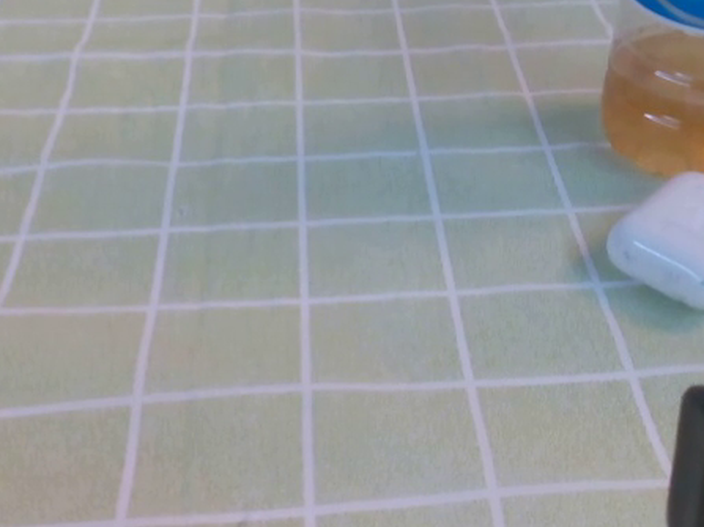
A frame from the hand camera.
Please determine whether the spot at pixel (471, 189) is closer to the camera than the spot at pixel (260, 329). No.
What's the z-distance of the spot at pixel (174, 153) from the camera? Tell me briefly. The distance between the lens and the spot at pixel (174, 153) is 14.2 inches.
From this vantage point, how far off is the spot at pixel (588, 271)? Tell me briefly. Measured from the camera, the spot at pixel (588, 271) is 12.0 inches away.
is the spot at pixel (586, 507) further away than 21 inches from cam No.
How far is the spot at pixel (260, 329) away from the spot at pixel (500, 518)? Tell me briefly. The distance from the spot at pixel (260, 329) to the spot at pixel (500, 518) is 3.7 inches.
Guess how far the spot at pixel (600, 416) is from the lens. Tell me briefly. Relative to the camera, the spot at pixel (600, 416) sits at a depth of 10.3 inches.
